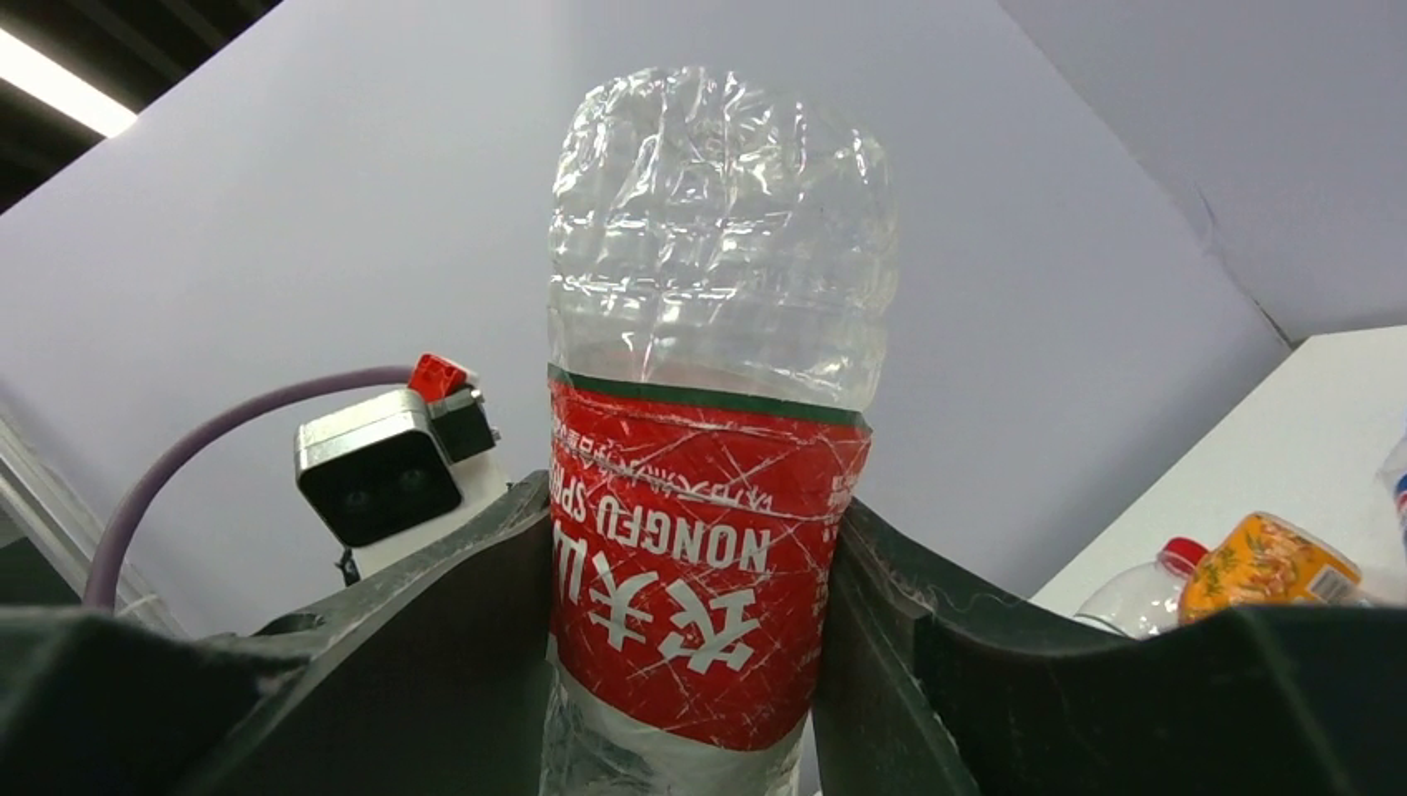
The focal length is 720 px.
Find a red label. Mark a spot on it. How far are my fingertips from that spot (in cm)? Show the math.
Where the fingertips would meet: pixel (683, 485), depth ≈ 14.9 cm
Red label: pixel (701, 476), depth ≈ 9.3 cm
Ahead = object depth − fingertip depth = 9.3 − 14.9 = -5.6 cm
Right of the fingertips ≈ 0.3 cm
Down from the fingertips ≈ -0.8 cm
Total distance = √(ahead² + right² + down²) = √((-5.6)² + 0.3² + (-0.8)²) = 5.7 cm
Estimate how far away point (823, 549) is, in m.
0.10
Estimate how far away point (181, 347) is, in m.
0.68
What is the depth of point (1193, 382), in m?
0.74
